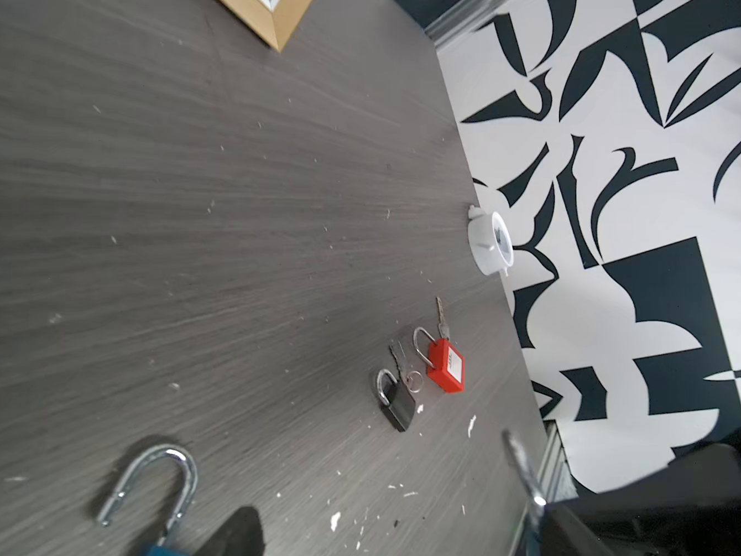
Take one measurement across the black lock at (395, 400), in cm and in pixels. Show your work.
Actual size ≈ 4.9 cm
Opposite edges: (377, 374), (411, 422)
Size in pixels = sqrt((411 - 377)^2 + (422 - 374)^2) = 59 px
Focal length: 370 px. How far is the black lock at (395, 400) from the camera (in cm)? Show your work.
Depth = focal length * actual size / size in pixels = 370 * 4.9 / 59 = 30.7 cm
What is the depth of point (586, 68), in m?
0.611
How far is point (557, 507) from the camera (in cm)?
9.0
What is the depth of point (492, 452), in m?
0.474
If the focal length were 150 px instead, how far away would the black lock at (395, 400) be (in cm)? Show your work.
Depth = focal length * actual size / size in pixels = 150 * 4.9 / 59 = 12.5 cm
